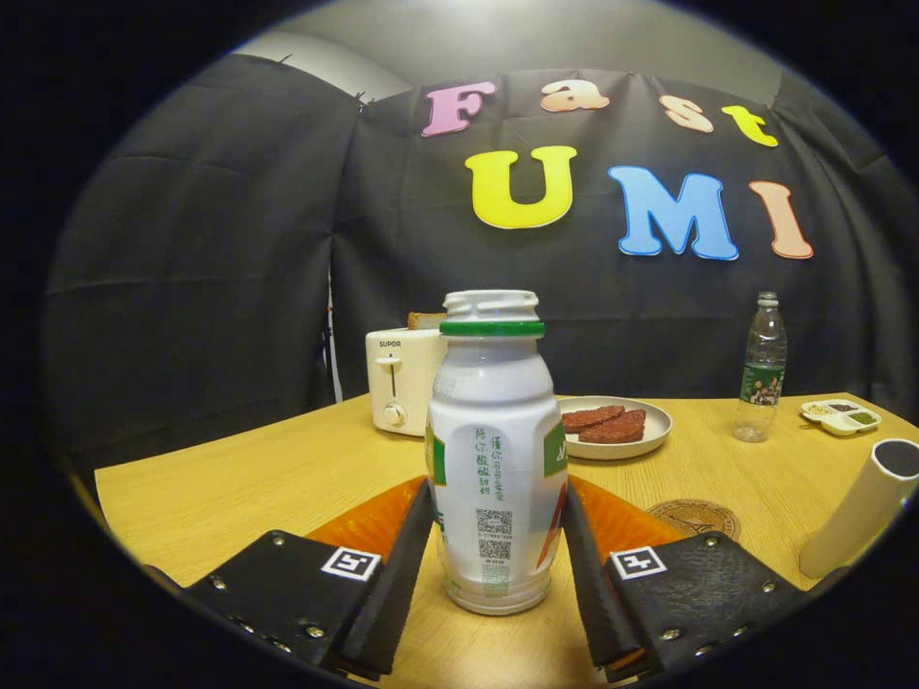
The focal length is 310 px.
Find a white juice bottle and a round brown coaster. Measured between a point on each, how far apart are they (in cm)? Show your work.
White juice bottle: at (494, 451), depth ≈ 9.5 cm
Round brown coaster: at (695, 518), depth ≈ 16.4 cm
Gap in the image plane ≈ 17.0 cm
Depth gap = 16.4 - 9.5 = 6.9 cm
Straight-line distance = √(gap in the image plane² + depth gap²) = √(17.0² + 6.9²) = 18.3 cm
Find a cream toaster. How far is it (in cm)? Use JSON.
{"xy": [401, 379], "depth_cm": 36.7}
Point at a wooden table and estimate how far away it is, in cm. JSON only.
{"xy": [262, 479], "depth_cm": 22.8}
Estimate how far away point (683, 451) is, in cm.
28.7
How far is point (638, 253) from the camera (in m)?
0.639
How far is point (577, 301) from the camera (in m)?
0.690
